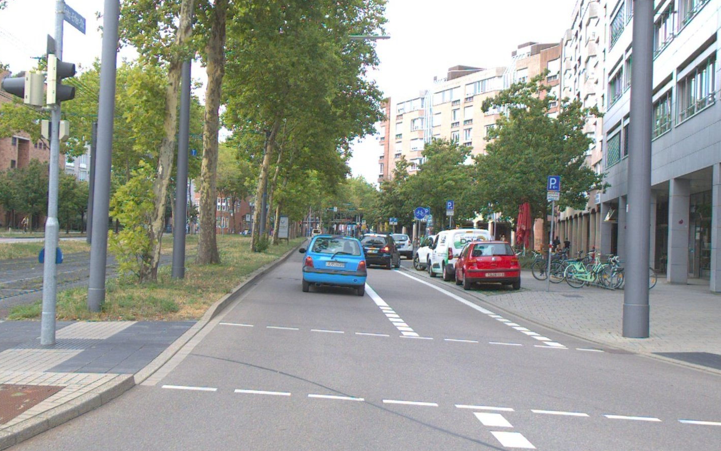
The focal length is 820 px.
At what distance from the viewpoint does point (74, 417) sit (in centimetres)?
619

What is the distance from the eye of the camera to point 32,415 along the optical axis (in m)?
6.08

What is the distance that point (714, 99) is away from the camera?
26.1 meters

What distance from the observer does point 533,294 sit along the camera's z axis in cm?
2263

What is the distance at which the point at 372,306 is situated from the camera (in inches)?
695

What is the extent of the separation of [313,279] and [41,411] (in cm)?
1303

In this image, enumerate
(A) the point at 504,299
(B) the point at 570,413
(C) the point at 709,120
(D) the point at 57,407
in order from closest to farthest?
(D) the point at 57,407
(B) the point at 570,413
(A) the point at 504,299
(C) the point at 709,120

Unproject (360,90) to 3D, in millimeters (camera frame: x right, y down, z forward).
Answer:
(-3, -7172, 45479)

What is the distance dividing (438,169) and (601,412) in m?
48.8

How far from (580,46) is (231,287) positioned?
5560cm

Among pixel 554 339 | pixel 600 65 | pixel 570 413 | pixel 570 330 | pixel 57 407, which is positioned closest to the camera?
pixel 57 407

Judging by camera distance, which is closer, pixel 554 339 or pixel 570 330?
pixel 554 339

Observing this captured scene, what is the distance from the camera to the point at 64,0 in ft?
32.5

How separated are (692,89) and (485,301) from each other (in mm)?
13269

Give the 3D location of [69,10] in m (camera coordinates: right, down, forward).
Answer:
(-3.69, -2.59, 10.22)

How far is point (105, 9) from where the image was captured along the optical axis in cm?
1289

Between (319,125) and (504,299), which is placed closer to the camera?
(504,299)

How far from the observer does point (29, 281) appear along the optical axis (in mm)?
21904

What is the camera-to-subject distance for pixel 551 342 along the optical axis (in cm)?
1340

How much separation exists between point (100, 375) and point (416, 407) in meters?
3.17

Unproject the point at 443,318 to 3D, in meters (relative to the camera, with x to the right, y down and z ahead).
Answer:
(1.67, 1.77, 16.45)

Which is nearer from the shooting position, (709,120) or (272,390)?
(272,390)

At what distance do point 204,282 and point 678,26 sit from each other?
2068 cm
